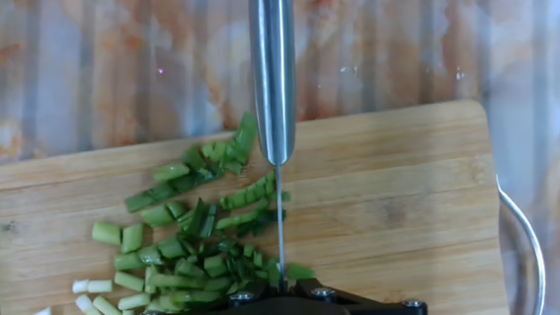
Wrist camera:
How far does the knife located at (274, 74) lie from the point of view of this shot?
163 mm
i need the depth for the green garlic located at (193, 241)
291 mm
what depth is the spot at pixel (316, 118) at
318 mm
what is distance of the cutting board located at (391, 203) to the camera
296 mm
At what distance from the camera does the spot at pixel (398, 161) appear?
298 mm
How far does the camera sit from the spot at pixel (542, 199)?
310 mm
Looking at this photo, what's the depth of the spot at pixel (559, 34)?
317 mm
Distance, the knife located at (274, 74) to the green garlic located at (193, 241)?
164 mm
